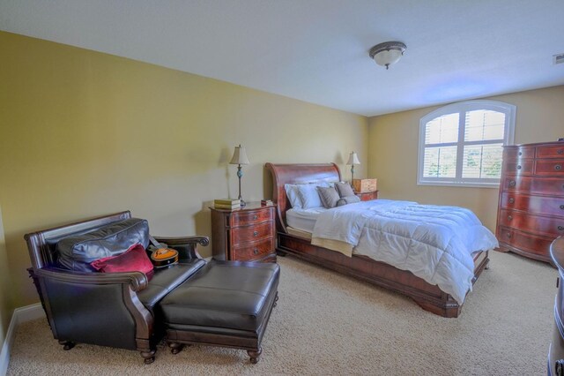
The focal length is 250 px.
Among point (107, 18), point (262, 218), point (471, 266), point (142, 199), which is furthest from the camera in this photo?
point (262, 218)

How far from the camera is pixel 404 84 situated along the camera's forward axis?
3473mm

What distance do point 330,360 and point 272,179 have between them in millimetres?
2585

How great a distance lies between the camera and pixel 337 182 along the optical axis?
4465mm

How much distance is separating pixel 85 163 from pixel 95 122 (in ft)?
1.37

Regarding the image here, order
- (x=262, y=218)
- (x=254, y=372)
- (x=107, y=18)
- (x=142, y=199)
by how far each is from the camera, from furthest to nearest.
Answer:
(x=262, y=218) → (x=142, y=199) → (x=107, y=18) → (x=254, y=372)

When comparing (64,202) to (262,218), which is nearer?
(64,202)

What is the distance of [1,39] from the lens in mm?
2027

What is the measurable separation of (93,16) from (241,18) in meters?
1.12

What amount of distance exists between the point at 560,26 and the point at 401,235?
2.16 metres

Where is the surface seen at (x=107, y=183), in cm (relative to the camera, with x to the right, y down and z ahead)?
(-178, -5, 254)

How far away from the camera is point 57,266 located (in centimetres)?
183

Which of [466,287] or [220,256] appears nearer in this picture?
[466,287]

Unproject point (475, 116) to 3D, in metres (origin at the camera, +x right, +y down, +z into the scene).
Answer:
(3.37, -1.25, 4.35)

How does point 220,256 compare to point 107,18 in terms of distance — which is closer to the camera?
point 107,18

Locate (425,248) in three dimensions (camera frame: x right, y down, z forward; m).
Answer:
(1.33, 0.56, 2.32)

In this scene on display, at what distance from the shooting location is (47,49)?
220cm

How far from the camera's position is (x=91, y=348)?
185cm

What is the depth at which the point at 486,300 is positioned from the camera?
2.46 metres

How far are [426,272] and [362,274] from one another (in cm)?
74

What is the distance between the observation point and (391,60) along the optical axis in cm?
242

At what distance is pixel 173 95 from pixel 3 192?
1.75 m

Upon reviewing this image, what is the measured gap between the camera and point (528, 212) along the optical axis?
3.43m
